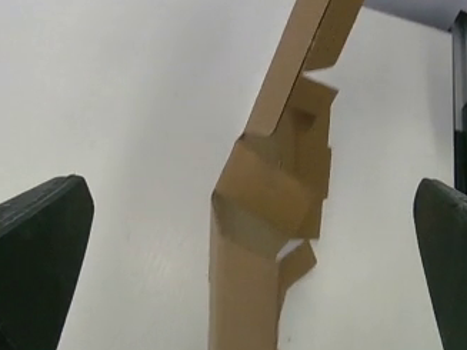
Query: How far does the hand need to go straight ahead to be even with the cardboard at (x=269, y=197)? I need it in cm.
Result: 4.0 cm
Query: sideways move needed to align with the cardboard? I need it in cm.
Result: Right 0.5 cm
